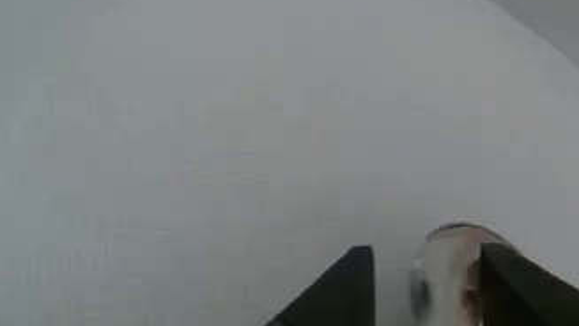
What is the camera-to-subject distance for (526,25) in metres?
0.166

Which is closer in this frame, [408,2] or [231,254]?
[231,254]

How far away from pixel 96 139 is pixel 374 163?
64mm

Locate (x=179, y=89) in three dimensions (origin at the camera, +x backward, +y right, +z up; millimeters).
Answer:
(-142, -25, 17)

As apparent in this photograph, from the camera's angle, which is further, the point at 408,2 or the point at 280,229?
the point at 408,2

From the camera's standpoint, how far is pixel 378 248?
0.135 m

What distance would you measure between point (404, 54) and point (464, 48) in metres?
0.019

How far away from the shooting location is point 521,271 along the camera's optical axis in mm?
86

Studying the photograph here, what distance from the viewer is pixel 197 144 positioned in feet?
0.451

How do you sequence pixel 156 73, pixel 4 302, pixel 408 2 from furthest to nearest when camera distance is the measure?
pixel 408 2, pixel 156 73, pixel 4 302

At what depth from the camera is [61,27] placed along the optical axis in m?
0.142

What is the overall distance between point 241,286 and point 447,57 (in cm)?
8.4

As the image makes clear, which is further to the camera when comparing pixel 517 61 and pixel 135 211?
pixel 517 61

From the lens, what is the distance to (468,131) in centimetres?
15.0

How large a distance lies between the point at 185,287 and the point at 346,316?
5.9cm

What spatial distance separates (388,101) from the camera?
0.491 feet

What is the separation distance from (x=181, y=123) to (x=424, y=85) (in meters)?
0.064

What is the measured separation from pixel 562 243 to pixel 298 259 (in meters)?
0.070

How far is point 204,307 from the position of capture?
0.124 metres

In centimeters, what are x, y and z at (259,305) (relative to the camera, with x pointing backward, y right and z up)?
(-12.6, -0.6, -3.1)

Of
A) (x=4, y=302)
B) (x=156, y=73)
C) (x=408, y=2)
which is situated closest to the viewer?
(x=4, y=302)

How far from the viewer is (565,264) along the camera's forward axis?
140 millimetres

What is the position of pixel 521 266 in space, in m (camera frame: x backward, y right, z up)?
(-0.089, 0.038, -0.017)
